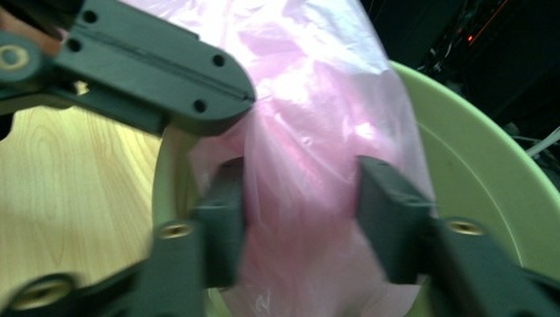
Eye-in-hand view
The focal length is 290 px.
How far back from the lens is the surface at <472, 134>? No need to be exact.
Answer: around 20cm
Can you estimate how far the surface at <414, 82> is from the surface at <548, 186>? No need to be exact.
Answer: around 10cm
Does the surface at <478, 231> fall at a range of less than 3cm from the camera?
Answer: no
